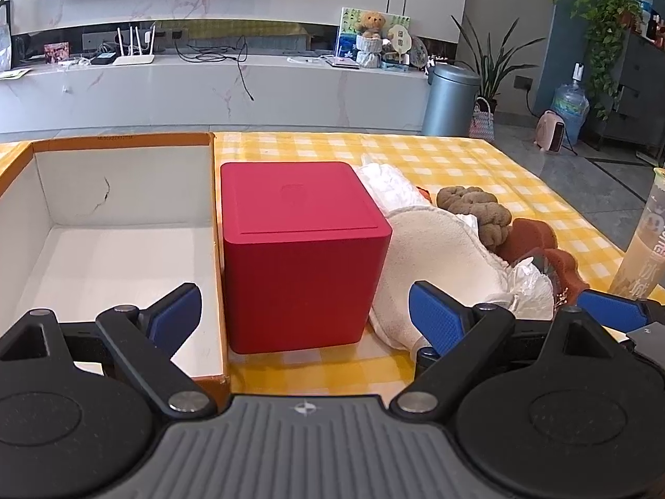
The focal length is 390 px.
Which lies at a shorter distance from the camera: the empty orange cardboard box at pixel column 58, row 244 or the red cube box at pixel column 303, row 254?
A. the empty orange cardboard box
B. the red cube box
B. the red cube box
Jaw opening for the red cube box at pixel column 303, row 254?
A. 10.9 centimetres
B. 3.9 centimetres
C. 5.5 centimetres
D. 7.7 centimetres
A. 10.9 centimetres
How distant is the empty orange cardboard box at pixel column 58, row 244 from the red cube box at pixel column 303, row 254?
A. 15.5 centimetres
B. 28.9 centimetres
B. 28.9 centimetres
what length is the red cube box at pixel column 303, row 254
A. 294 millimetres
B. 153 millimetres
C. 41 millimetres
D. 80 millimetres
B. 153 millimetres
